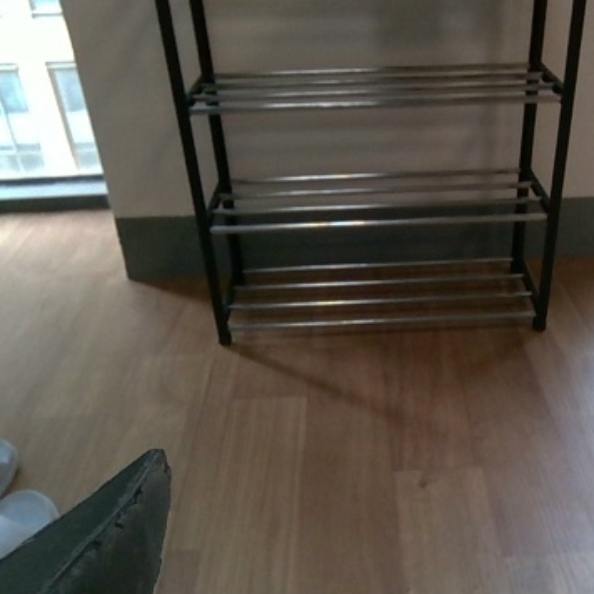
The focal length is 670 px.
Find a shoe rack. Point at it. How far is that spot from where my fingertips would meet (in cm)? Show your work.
Where the fingertips would meet: pixel (444, 474), depth ≈ 10.0 cm
Shoe rack: pixel (449, 287), depth ≈ 116.1 cm
Ahead = object depth − fingertip depth = 116.1 − 10.0 = 106.1 cm
Right of the fingertips ≈ 9.1 cm
Down from the fingertips ≈ -8.7 cm
Straight-line distance = √(ahead² + right² + down²) = √(106.1² + 9.1² + (-8.7)²) = 106.8 cm
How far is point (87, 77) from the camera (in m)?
1.004
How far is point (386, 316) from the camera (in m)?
1.083
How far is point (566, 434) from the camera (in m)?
0.837
